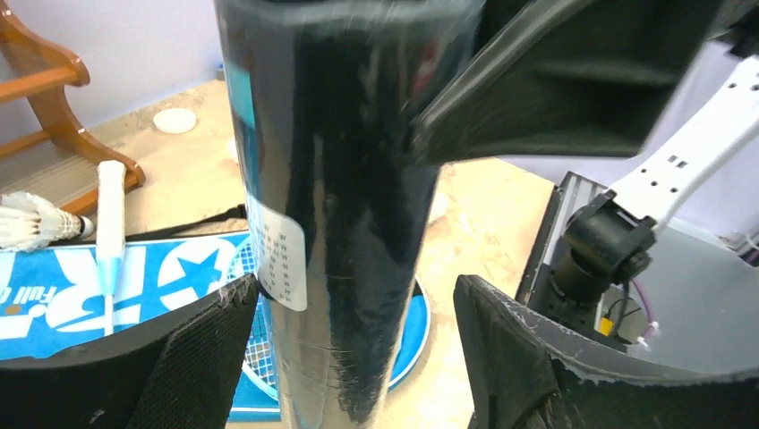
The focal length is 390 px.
1. Is the white feather shuttlecock at (35, 223) located at the right of the gripper, in this picture? Return a boolean.
False
2. In this image, is the tube less than 4.9 in from the tips of the fingers? Return a boolean.
True
3. how much further does the gripper need to advance to be level with the white feather shuttlecock at (35, 223)
7.3 in.
